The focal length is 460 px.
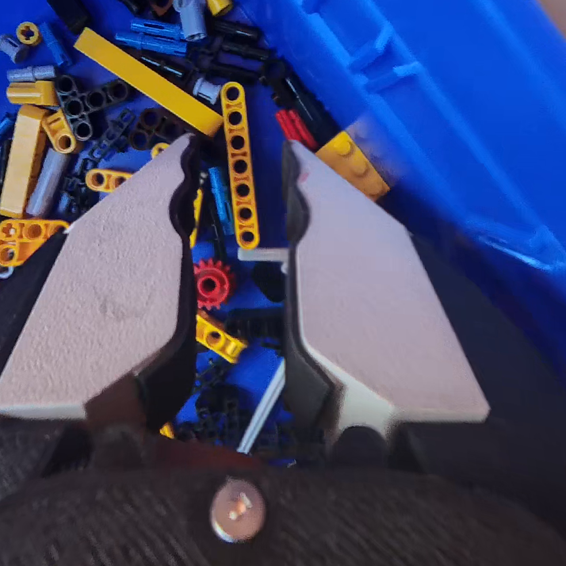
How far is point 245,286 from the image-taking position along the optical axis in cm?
16.8

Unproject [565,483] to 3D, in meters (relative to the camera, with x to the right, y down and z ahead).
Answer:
(0.033, 0.022, 0.065)

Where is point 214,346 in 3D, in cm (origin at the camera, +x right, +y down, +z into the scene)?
(-2.4, 1.9, 16.3)

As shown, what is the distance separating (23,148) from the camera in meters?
0.14

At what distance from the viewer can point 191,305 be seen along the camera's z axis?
81mm

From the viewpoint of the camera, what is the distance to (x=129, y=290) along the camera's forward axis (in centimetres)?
8.1

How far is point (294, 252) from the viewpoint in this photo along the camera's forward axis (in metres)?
0.09

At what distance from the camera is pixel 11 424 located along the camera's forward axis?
64 millimetres

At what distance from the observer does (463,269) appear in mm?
142

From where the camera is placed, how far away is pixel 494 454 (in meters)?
0.07

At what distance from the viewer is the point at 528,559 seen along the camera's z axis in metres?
0.06
